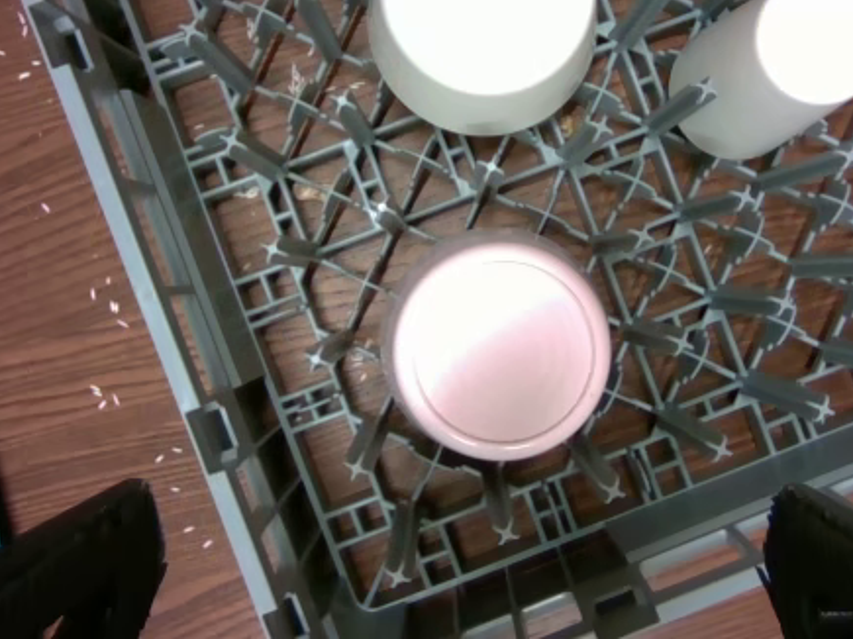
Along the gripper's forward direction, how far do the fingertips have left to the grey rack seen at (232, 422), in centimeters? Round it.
17cm

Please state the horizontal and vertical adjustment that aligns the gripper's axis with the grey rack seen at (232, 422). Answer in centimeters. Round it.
11cm left / 11cm down

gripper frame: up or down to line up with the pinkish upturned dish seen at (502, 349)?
Down

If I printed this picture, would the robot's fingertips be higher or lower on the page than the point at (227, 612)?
Higher

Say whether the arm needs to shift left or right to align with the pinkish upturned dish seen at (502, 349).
Right

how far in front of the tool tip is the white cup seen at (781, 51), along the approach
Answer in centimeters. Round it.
21cm

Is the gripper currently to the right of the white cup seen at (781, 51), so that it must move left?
No

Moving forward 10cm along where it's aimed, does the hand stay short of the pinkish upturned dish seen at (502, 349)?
Yes

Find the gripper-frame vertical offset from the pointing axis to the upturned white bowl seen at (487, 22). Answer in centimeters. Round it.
6cm up

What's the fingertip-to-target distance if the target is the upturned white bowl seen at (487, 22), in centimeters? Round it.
24cm

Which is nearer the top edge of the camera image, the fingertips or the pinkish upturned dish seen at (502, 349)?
The pinkish upturned dish seen at (502, 349)

